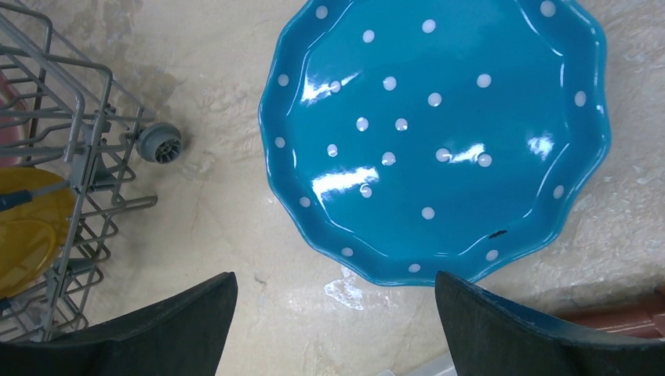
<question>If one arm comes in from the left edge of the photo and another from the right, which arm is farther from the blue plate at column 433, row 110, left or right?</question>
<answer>left</answer>
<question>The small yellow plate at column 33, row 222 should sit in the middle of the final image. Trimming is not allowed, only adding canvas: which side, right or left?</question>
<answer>left</answer>
